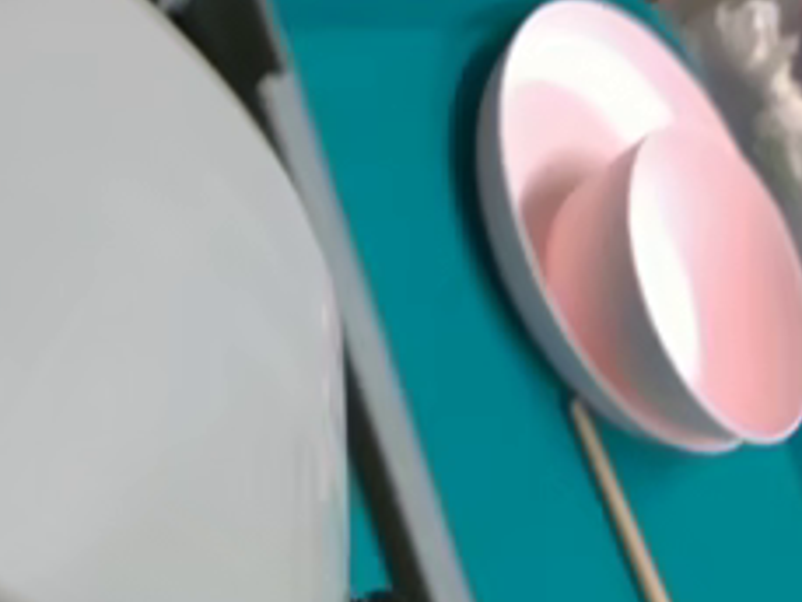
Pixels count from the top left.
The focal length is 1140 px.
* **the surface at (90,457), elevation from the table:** 19.0 centimeters
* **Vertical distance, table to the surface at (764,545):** 0.0 centimeters
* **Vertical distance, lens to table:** 24.7 centimeters
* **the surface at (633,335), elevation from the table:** 4.6 centimeters
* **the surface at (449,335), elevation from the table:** 0.0 centimeters
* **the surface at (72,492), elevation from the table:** 19.0 centimeters
